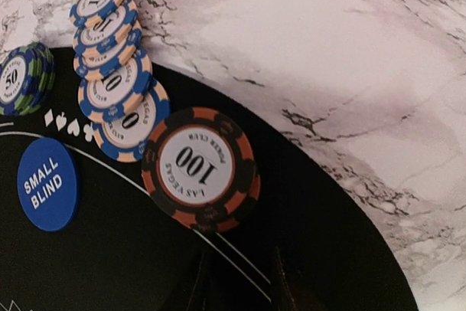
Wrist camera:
- If pixels are streamed from the bottom row upward, does the blue disc at (47, 180) arrive before the marble at (355, 47)?
- yes
- If the marble at (355, 47) and the blue disc at (47, 180) exchange spots in this image, where does the blue disc at (47, 180) sit relative to the marble at (355, 47), left or right?
- right
- If the blue disc at (47, 180) and the marble at (355, 47) were packed in a box in reverse order from how the photo shows them, which side would the blue disc at (47, 180) be on, left or right?
- right
- If pixel rows were numbered from the bottom of the photo upward, which of the blue disc at (47, 180) or the marble at (355, 47) would sit on a higher-numbered row?
- the marble
